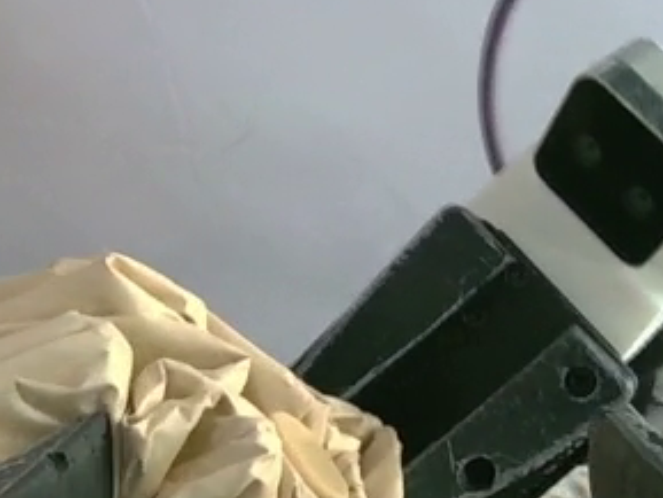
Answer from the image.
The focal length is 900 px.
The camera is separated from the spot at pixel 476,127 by 752 mm.
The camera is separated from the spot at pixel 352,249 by 792 mm.
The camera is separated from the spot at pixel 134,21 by 722 mm.
